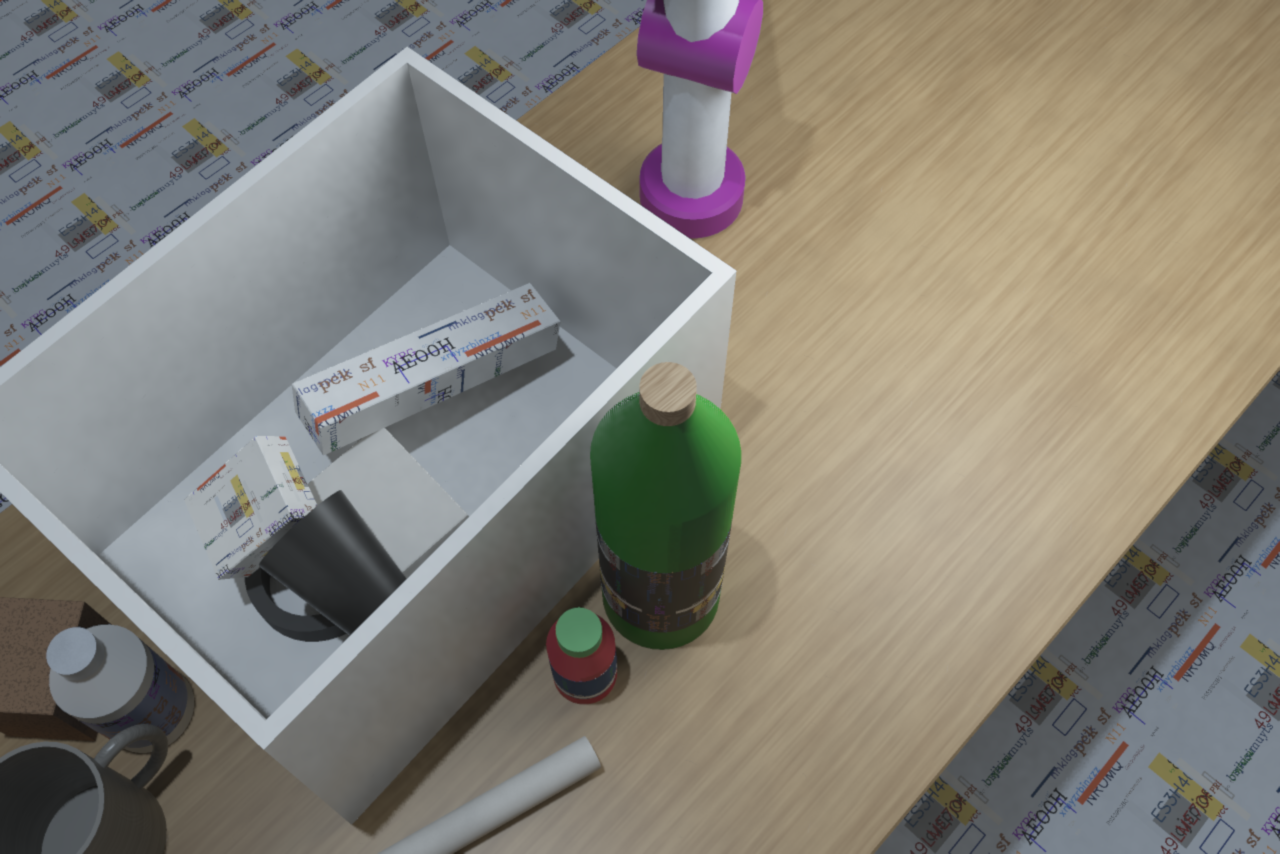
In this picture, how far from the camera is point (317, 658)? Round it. 0.89 metres
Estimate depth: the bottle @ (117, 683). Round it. 0.78 metres
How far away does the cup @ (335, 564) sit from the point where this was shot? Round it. 0.79 metres
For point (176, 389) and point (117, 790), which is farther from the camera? point (176, 389)
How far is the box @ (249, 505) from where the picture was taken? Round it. 0.85 metres
